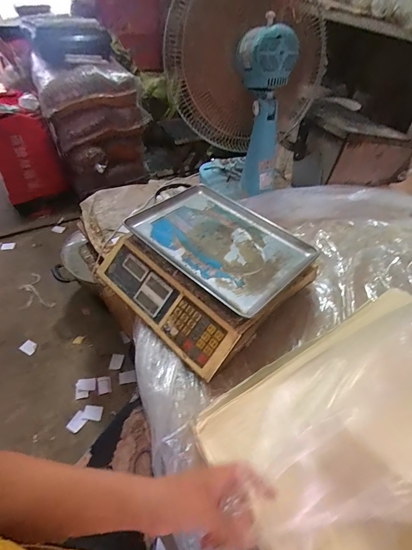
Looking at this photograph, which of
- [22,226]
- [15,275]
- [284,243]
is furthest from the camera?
[22,226]

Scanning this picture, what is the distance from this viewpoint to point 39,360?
1070 mm

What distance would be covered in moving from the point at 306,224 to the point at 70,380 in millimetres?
867

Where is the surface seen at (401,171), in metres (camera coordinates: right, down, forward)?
(0.564, -0.297, 0.902)

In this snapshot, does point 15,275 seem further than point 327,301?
Yes

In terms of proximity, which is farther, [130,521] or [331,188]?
[331,188]

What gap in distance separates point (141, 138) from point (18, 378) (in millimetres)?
1273

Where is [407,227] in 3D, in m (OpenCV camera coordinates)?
(0.521, -0.123, 0.812)

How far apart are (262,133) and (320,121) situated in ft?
0.747

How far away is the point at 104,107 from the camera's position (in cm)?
149.5

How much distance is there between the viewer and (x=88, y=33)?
4.401 feet

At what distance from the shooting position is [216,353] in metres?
0.514

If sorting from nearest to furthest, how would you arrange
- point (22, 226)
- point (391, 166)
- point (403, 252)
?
point (403, 252) → point (391, 166) → point (22, 226)

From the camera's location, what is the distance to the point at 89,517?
0.988 ft

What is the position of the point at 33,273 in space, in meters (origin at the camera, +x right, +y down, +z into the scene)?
(-0.727, -0.006, 1.326)

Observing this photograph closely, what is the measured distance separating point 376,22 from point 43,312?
1470 millimetres

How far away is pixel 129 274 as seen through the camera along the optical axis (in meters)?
0.629

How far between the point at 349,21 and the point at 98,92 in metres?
1.032

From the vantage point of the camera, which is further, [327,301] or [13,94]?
[13,94]

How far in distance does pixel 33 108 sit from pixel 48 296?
0.883 meters

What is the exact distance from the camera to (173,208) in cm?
68.4

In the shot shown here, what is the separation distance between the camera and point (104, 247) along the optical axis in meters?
0.799

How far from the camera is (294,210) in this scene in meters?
0.847
